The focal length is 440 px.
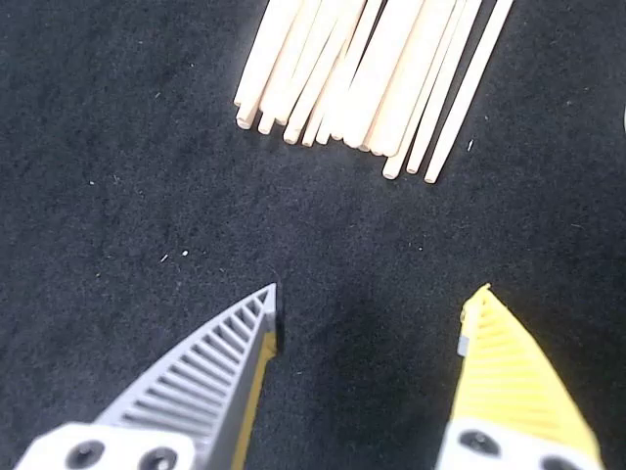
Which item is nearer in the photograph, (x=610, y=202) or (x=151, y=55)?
(x=610, y=202)

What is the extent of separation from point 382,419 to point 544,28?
0.513ft

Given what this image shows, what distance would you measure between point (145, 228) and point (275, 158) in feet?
0.183

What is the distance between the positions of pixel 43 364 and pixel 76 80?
0.117 meters

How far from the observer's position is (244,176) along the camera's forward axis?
0.169 m

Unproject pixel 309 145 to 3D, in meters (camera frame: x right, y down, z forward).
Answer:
(0.003, -0.032, 0.169)

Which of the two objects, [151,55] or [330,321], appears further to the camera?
[151,55]

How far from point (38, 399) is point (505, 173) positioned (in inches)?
7.12

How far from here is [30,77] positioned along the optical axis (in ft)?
0.640

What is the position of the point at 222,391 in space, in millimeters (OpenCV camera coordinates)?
(-16, 33, 90)

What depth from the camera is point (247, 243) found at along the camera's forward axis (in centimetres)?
16.1

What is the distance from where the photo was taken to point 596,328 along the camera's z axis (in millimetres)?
141

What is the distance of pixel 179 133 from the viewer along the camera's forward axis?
0.178 m

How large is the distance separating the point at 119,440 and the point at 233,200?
4.10 inches

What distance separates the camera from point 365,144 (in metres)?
0.163

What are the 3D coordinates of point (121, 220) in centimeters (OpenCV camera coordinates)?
(-6.9, -0.3, 17.0)

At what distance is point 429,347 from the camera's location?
14.4 cm

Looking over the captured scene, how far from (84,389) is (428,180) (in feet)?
0.460

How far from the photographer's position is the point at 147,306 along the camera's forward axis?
0.159 meters

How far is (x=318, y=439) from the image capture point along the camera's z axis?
0.140 metres
